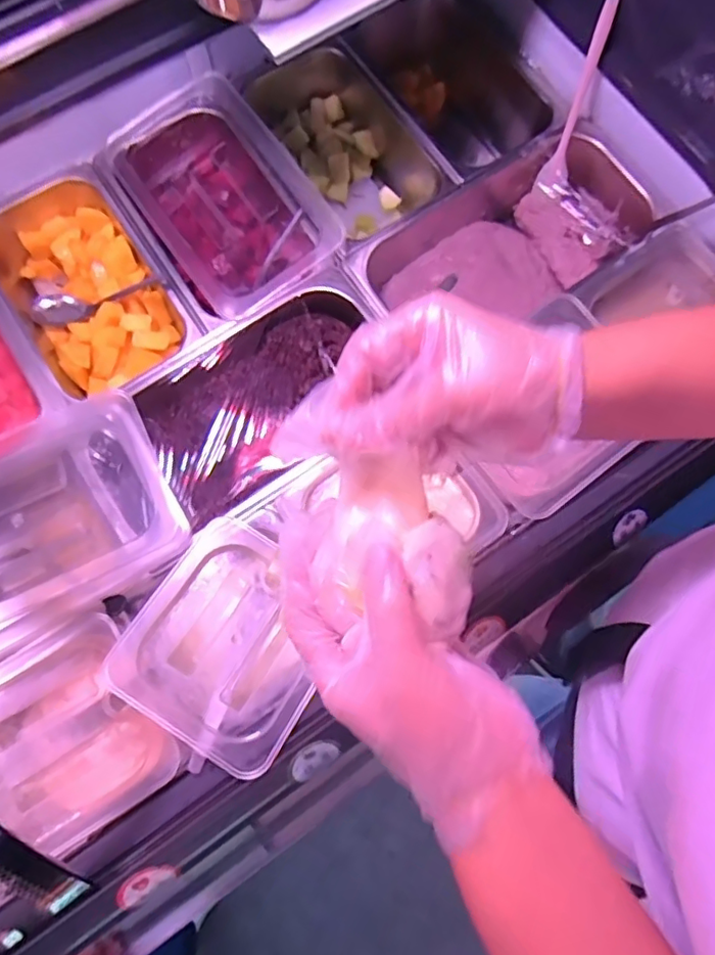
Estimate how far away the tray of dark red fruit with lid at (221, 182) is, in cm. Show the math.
Edges: (154, 106), (292, 284)
Actual size ≈ 24.8 cm
Size in the image = sqrt((292 - 154)^2 + (284 - 106)^2) = 225 px
Focal length ≈ 590 px
Distance from the camera = focal length * actual size / size in the image = 590 * 24.8 / 225 = 65.0 cm
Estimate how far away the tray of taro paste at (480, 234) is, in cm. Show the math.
Edges: (379, 308), (611, 154)
Actual size ≈ 31.0 cm
Size in the image = sqrt((611 - 379)^2 + (308 - 154)^2) = 278 px
Distance from the camera = focal length * actual size / size in the image = 590 * 31.0 / 278 = 65.8 cm
